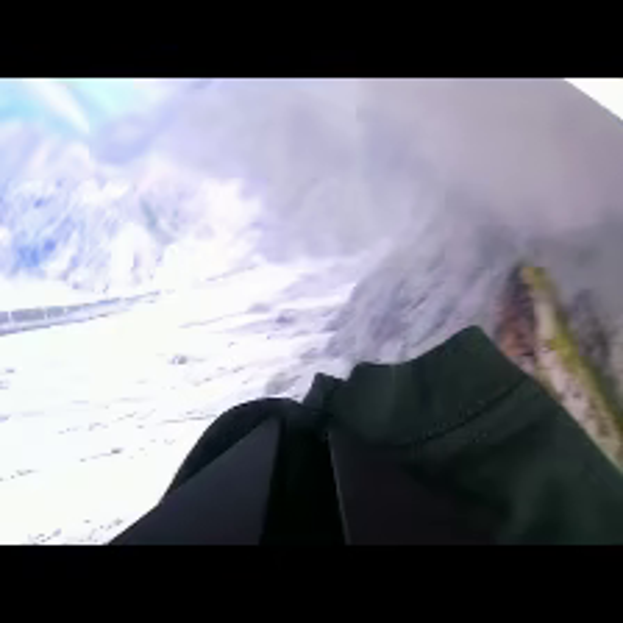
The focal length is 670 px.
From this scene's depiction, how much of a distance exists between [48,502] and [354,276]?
0.968ft

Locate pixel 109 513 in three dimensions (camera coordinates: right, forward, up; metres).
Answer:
(-0.127, 0.467, -0.132)

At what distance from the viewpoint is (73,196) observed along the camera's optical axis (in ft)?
1.544

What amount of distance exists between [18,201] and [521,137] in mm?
491

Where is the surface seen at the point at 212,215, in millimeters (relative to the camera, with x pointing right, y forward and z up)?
(-62, 521, 85)

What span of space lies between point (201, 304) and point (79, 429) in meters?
0.126

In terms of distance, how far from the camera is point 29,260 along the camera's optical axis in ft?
1.486

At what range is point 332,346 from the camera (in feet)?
1.809

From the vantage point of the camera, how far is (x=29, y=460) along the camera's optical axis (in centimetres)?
44.3

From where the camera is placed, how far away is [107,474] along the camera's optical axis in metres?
0.461

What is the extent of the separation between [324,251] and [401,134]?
15.0 cm

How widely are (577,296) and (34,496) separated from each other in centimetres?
54.0

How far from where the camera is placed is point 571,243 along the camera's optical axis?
691 mm

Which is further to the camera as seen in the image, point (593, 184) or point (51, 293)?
point (593, 184)

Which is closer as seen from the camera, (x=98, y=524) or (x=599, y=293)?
(x=98, y=524)

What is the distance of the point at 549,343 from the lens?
66.0 centimetres

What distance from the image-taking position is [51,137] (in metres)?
0.462

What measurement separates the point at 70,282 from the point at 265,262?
0.151 meters

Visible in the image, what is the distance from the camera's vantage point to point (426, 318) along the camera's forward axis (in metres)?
0.595

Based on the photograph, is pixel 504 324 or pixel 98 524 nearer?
pixel 98 524

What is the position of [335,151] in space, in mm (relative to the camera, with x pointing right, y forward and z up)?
(38, 584, 151)
